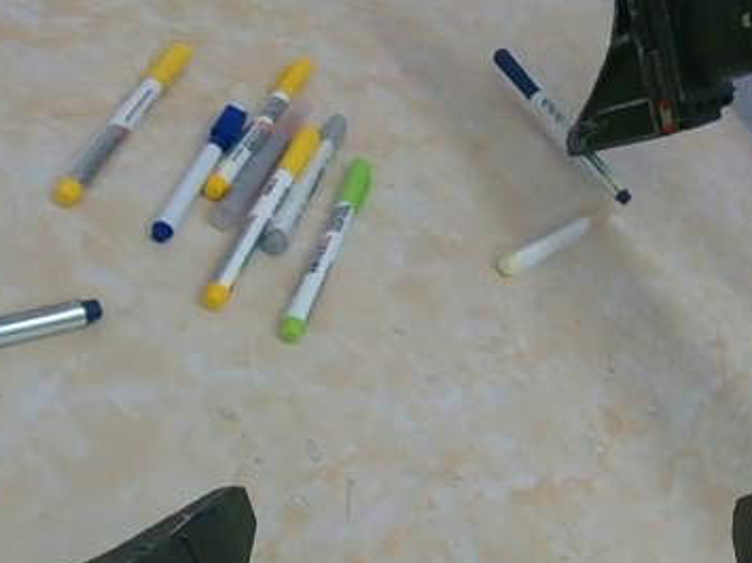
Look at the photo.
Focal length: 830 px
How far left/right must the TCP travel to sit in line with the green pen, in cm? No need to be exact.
left: 8 centimetres
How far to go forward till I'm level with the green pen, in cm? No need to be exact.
approximately 30 centimetres
